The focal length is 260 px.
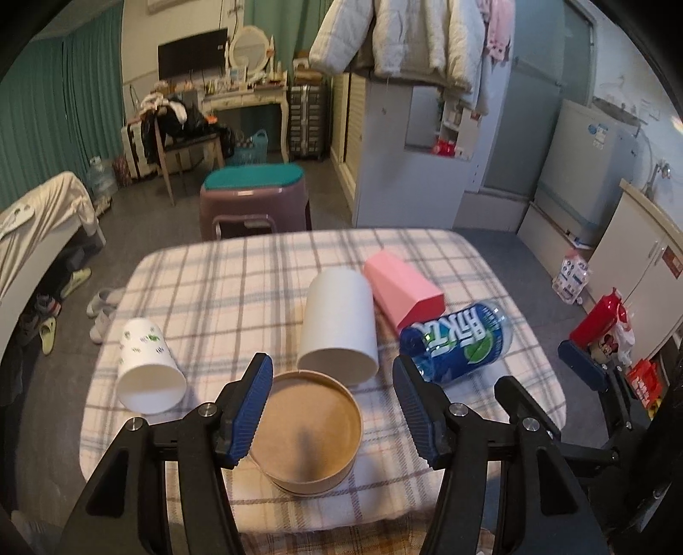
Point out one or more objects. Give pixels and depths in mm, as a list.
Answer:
- stool [254, 194]: 662 mm
- leaf-printed white cup [147, 361]: 178 mm
- plaid-covered table [238, 277]: 346 mm
- blue bottle [456, 341]: 208 mm
- pink cup [401, 290]: 263 mm
- brown paper cup [308, 431]: 141 mm

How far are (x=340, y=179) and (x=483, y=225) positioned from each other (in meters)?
1.088

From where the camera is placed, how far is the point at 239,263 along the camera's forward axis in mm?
364

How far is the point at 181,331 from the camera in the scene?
0.914 ft

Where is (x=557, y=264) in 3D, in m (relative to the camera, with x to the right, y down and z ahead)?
(1.358, -0.171, 1.141)

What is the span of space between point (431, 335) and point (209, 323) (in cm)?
24.4

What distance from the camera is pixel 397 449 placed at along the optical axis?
0.201 m

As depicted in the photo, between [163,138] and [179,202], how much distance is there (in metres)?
0.523

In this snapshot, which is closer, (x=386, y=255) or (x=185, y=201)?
(x=386, y=255)

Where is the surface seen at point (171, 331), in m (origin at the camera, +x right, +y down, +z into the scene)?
(-0.196, 0.047, 0.277)

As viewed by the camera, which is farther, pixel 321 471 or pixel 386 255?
pixel 386 255

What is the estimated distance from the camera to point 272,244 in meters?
0.398

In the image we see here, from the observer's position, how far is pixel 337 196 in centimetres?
167.6

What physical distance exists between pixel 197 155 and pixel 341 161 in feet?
4.922

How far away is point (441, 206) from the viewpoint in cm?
132.3

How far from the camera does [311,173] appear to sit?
1.969 m

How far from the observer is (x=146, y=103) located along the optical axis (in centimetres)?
104.2

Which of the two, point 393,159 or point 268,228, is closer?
point 268,228
